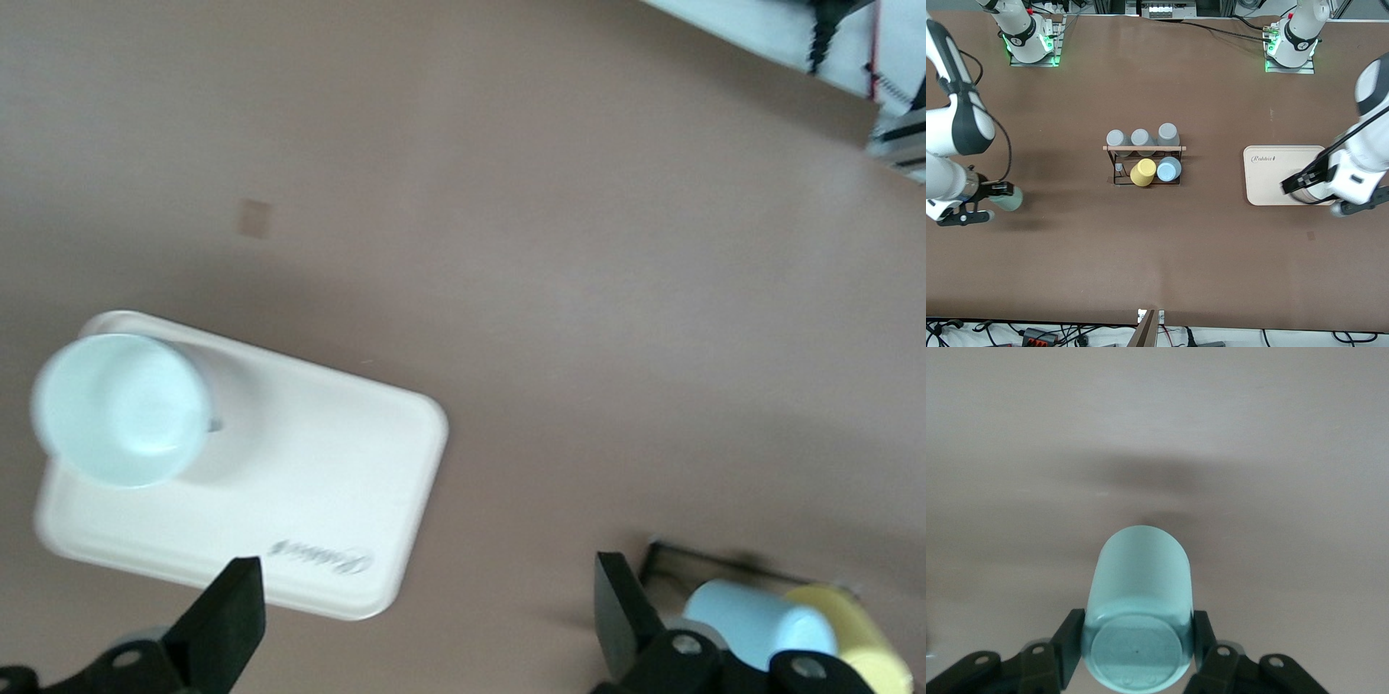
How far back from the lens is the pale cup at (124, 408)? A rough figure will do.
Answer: 46 centimetres
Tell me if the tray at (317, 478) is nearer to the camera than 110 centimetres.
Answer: yes
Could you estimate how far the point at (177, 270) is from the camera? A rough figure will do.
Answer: 46 centimetres
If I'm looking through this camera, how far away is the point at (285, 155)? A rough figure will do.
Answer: 46 centimetres
